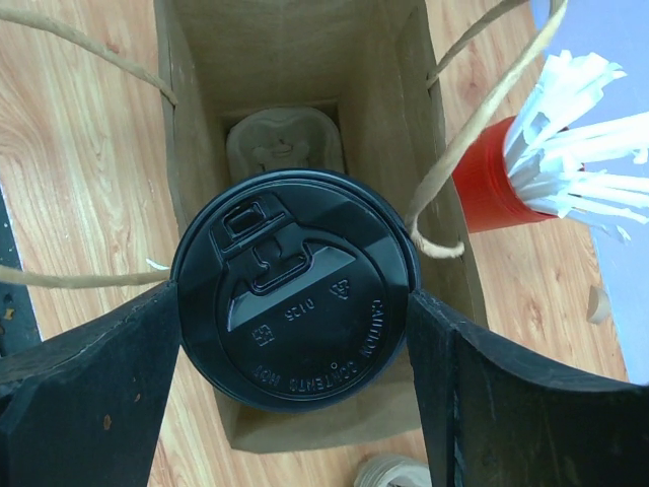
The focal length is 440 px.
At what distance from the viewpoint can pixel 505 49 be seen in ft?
2.033

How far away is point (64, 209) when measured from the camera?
0.373m

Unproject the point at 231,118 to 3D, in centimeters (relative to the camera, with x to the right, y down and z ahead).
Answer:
(-8.3, -11.2, 38.5)

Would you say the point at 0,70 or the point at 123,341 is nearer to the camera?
the point at 123,341

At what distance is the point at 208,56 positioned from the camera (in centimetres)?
29.4

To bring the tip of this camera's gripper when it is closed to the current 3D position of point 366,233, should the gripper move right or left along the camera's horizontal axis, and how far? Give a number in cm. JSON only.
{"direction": "right", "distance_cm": 2.4}

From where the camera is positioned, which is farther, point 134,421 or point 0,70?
point 0,70

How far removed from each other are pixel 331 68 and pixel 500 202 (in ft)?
0.652

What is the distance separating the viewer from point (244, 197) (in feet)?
0.455

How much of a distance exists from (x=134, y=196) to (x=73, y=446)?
35.4cm

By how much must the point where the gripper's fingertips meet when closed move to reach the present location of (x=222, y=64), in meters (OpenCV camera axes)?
(-0.062, -0.144, 0.157)

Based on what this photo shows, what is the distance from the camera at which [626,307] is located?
25.32 inches

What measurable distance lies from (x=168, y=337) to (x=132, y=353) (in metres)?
0.025

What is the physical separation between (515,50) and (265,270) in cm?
63.6

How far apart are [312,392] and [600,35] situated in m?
0.658

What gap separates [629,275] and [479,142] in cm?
38.1

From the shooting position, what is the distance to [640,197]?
375mm

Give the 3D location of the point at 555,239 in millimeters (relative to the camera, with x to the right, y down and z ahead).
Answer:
(327, -5, 624)

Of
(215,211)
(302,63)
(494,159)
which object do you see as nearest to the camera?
(215,211)

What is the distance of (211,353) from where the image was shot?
142 millimetres

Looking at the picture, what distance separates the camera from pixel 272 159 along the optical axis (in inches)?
16.09

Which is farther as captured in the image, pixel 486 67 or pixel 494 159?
pixel 486 67

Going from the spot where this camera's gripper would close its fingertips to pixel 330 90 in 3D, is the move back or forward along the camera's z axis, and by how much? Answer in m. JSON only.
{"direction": "forward", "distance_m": 0.222}

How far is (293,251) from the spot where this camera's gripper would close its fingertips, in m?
0.017

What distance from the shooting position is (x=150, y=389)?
0.116m

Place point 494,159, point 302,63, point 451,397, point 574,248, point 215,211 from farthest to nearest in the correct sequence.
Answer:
point 574,248 > point 494,159 > point 302,63 > point 215,211 > point 451,397

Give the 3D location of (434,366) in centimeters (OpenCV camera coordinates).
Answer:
(2.8, 3.1, 11.1)
